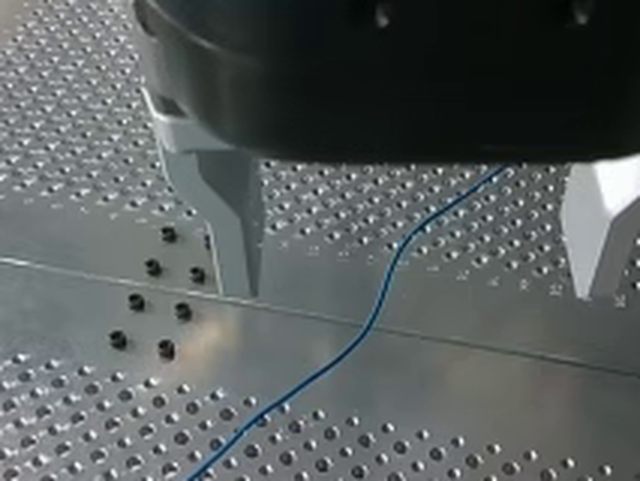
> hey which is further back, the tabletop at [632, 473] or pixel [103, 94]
Pixel [103, 94].
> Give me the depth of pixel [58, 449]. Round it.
50 cm.
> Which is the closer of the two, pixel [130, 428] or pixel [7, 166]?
Pixel [130, 428].
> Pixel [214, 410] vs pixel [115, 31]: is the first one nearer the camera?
Yep.
